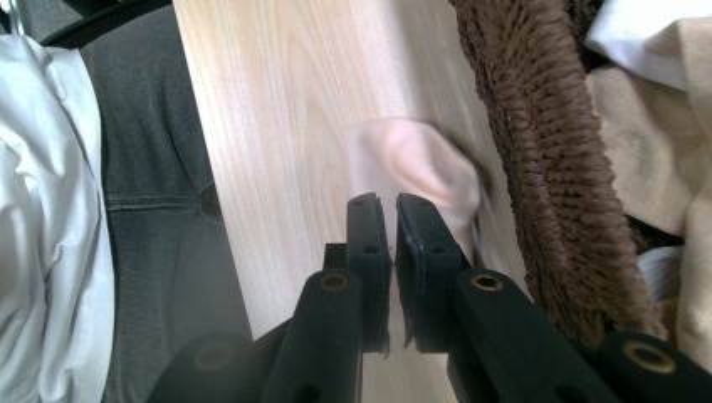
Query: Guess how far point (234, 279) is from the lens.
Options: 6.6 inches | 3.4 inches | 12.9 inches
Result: 12.9 inches
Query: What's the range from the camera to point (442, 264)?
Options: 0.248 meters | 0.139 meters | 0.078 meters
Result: 0.078 meters
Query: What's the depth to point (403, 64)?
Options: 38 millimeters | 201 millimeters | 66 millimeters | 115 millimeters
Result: 201 millimeters
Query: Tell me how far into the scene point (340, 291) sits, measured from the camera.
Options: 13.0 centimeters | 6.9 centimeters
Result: 6.9 centimeters
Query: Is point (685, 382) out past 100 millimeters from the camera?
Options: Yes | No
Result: No
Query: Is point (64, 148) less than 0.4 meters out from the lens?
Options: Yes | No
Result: Yes
